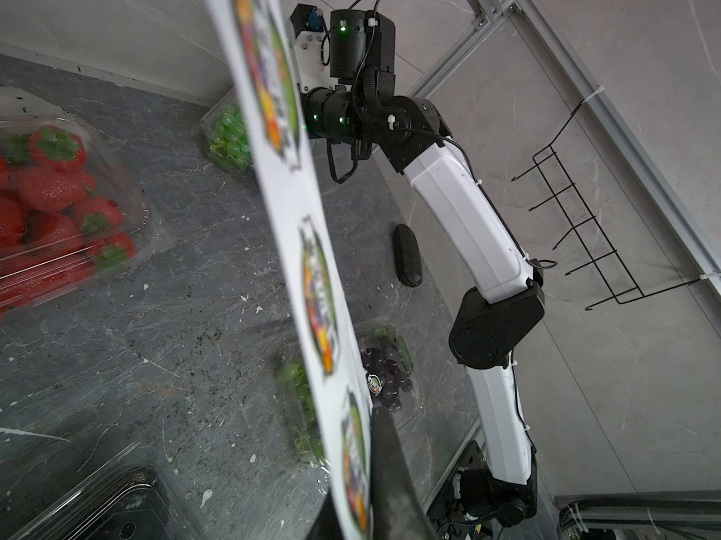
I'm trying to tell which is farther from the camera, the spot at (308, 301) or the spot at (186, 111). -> The spot at (186, 111).
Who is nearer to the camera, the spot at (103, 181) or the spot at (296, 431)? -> The spot at (103, 181).
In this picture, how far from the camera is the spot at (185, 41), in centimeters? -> 44.9 cm.
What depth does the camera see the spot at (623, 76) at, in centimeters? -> 55.7 cm.
